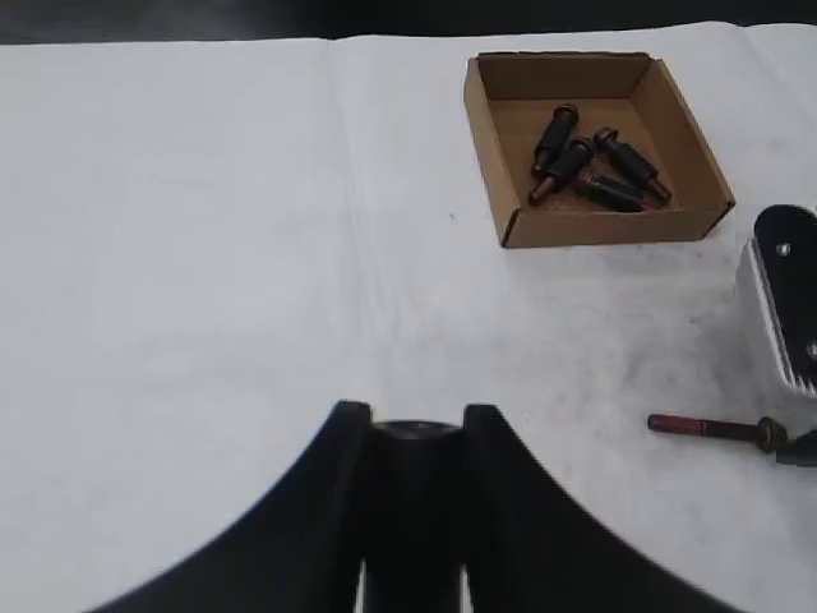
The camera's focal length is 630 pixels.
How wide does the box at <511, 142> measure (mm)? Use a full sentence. Edge to edge, the box at <511, 142> spans 162 mm.
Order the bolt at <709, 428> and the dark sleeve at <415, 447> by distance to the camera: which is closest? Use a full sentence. Of the bolt at <709, 428> and the dark sleeve at <415, 447>, nearest the camera position is the dark sleeve.
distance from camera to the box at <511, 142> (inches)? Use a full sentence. The box at <511, 142> is at a depth of 19.2 in.
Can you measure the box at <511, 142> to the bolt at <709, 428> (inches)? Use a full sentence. The 3D distance between the box at <511, 142> and the bolt at <709, 428> comes to 9.7 in.
